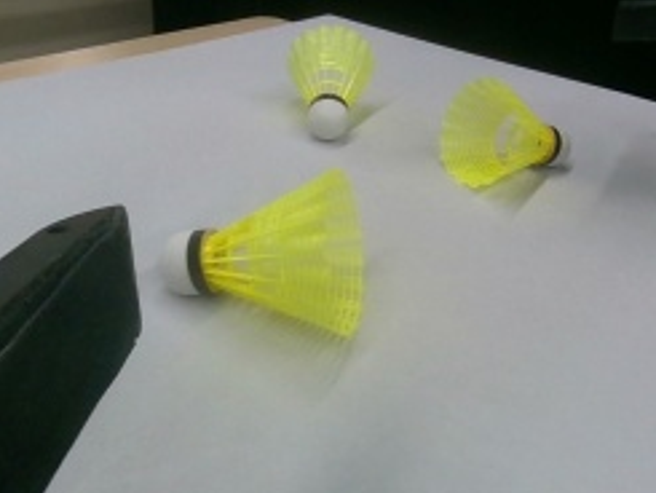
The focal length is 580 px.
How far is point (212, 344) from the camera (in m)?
0.216
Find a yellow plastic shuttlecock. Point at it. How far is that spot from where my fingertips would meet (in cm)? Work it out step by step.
Where the fingertips would meet: at (405, 223), depth ≈ 11.2 cm
Yellow plastic shuttlecock: at (499, 140), depth ≈ 37.3 cm
Ahead = object depth − fingertip depth = 37.3 − 11.2 = 26.1 cm
Right of the fingertips ≈ 8.6 cm
Down from the fingertips ≈ -3.8 cm
Distance = √(ahead² + right² + down²) = √(26.1² + 8.6² + (-3.8)²) = 27.7 cm
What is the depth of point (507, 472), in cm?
18.1
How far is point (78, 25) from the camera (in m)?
1.426
